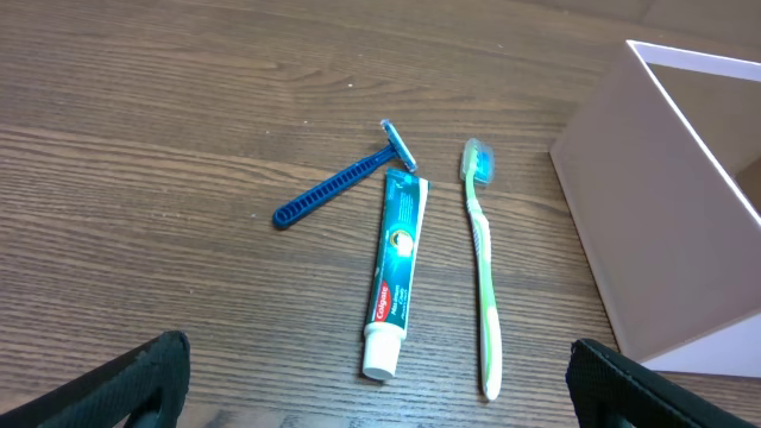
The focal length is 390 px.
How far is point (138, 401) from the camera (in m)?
0.076
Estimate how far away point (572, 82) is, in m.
0.415
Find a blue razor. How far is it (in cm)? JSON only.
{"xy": [315, 196], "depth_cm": 25.5}
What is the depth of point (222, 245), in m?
0.230
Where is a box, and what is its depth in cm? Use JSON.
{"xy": [656, 149], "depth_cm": 22.2}
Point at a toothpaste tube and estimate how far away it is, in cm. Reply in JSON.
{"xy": [406, 186], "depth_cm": 26.7}
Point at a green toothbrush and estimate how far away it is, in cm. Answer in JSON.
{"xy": [477, 171], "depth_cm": 29.9}
